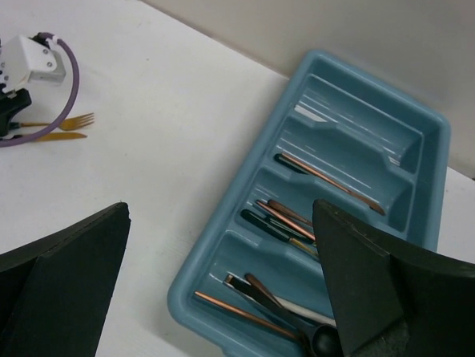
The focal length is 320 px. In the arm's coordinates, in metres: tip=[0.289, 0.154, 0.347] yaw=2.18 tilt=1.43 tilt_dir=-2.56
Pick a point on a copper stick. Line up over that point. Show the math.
Copper stick: pixel (227, 306)
Going straight down, the gripper lands at: (183, 295)
Offset right in the picture ≈ 0.062 m
Offset up in the picture ≈ -0.003 m
Picture right, in the arm's axes = (cos(yaw), sin(yaw)) = (cos(2.18), sin(2.18)) = (-0.572, 0.820)
Picture up, in the arm's axes = (-sin(yaw), cos(yaw)) = (-0.820, -0.572)
Move = offset right * picture right + offset up * picture up = 0.062 * (-0.572, 0.820) + (-0.003) * (-0.820, -0.572) = (-0.033, 0.053) m
Target = tip + move = (0.289, 0.154) + (-0.033, 0.053) = (0.256, 0.207) m
Length of the move = sqrt((-0.033)^2 + 0.053^2) = 0.062 m
Lined up already (within 0.02 m)? 0.062 >= 0.02, so no
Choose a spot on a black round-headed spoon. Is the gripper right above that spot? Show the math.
Black round-headed spoon: pixel (320, 340)
Going straight down, the gripper lands at: (183, 295)
Offset right in the picture ≈ 0.181 m
Offset up in the picture ≈ -0.042 m
Picture right, in the arm's axes = (cos(yaw), sin(yaw)) = (cos(2.18), sin(2.18)) = (-0.572, 0.820)
Picture up, in the arm's axes = (-sin(yaw), cos(yaw)) = (-0.820, -0.572)
Move = offset right * picture right + offset up * picture up = 0.181 * (-0.572, 0.820) + (-0.042) * (-0.820, -0.572) = (-0.069, 0.172) m
Target = tip + move = (0.289, 0.154) + (-0.069, 0.172) = (0.220, 0.326) m
Length of the move = sqrt((-0.069)^2 + 0.172^2) = 0.185 m
Lined up (within 0.02 m)? 0.185 >= 0.02, so no
